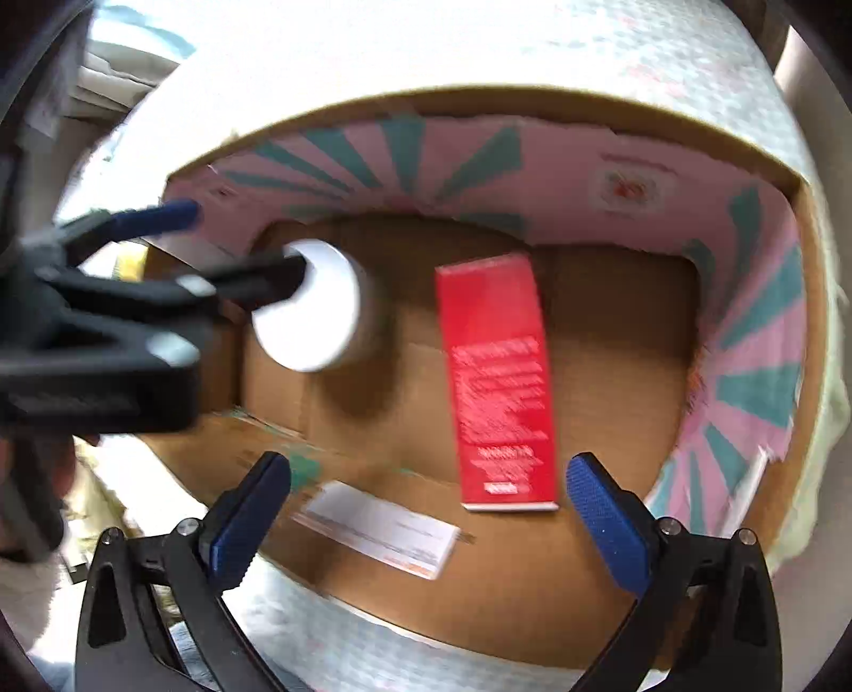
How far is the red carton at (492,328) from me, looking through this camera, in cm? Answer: Around 11.9 cm.
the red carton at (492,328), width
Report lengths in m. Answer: About 0.037 m across.
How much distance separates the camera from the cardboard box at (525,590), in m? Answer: The cardboard box at (525,590) sits about 0.096 m away.
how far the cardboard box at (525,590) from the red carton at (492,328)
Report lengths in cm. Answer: I get 10.0 cm.
